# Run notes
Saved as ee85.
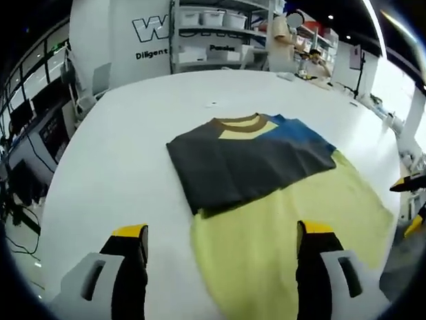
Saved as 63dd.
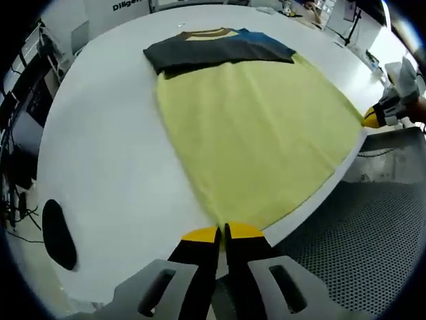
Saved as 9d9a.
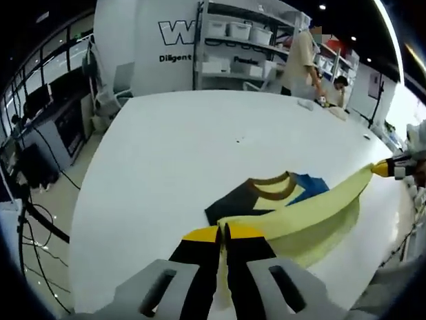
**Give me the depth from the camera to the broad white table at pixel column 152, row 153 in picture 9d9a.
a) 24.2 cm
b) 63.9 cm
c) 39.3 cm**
c

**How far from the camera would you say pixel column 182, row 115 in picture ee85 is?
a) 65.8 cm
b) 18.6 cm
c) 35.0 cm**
c

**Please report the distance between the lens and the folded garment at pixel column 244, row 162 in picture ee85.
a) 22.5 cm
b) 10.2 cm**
a

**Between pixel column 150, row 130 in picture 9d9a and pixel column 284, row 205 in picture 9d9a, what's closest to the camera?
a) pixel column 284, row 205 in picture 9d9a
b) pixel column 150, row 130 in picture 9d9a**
a

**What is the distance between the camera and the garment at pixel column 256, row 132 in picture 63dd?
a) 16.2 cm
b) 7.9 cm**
a

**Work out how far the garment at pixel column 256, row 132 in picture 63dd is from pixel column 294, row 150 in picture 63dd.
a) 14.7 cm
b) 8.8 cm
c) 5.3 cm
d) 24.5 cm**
c

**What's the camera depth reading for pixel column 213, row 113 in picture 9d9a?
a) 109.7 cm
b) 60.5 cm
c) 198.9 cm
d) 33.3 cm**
b

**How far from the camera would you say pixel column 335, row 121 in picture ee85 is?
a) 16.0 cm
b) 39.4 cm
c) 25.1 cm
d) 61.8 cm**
b

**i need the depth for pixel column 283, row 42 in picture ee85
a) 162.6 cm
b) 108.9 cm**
b

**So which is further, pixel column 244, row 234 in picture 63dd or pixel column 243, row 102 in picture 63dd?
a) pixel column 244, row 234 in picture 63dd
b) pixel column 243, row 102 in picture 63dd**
b

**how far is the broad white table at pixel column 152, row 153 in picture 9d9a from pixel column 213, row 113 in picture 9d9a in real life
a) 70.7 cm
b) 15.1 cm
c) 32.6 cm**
c

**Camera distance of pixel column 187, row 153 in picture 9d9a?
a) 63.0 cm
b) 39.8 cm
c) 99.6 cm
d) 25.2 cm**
b

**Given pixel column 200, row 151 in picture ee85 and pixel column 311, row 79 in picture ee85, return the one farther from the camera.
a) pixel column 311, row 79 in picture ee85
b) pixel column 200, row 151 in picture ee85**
a

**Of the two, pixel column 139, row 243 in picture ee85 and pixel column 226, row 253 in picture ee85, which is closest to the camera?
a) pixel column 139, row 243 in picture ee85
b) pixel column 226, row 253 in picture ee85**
a

